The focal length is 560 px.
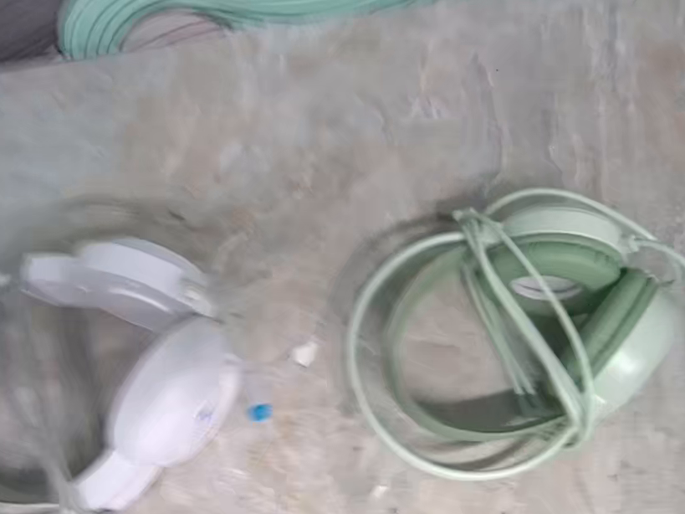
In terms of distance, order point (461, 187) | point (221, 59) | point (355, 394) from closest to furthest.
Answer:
1. point (355, 394)
2. point (461, 187)
3. point (221, 59)

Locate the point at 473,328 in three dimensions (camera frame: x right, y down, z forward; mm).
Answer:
(107, 57, 457)

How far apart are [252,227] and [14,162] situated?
0.203 metres

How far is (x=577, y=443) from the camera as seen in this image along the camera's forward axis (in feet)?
1.280

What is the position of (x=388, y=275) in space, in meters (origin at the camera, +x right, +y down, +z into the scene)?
(0.038, 0.018, 0.470)

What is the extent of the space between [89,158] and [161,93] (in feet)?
0.285

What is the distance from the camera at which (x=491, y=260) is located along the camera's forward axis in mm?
417

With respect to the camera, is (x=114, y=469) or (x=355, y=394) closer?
(x=114, y=469)

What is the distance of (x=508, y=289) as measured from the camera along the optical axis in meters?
0.411

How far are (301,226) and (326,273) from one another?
0.046m

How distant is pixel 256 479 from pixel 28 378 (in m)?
0.181

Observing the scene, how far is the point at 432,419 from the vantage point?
413 millimetres

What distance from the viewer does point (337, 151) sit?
0.528m

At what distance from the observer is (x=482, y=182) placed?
52.8 centimetres

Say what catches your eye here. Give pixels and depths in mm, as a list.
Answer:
- small white scrap [304, 354]: 432 mm
- white headphones [71, 381]: 405 mm

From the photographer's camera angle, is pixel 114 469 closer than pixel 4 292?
Yes

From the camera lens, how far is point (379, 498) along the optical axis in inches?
15.14

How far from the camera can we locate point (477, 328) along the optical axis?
0.457 m
